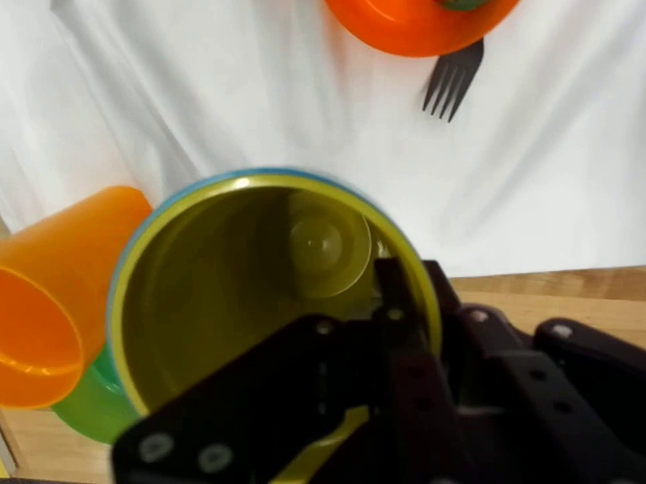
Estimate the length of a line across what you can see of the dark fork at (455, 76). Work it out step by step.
Real span ≈ 2.6 cm
Edges: (434, 66), (470, 84)
Span in pixels = √((470 - 434)² + (84 - 66)²) = 40 px
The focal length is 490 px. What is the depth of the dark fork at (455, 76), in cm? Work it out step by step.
Distance from the camera = focal length × real span / span in pixels = 490 × 2.6 / 40 = 31.9 cm
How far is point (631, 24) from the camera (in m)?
0.295
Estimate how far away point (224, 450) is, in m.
0.084
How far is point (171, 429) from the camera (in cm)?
8.5
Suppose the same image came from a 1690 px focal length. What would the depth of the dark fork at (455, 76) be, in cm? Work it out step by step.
Distance from the camera = focal length × real span / span in pixels = 1690 × 2.6 / 40 = 109.8 cm
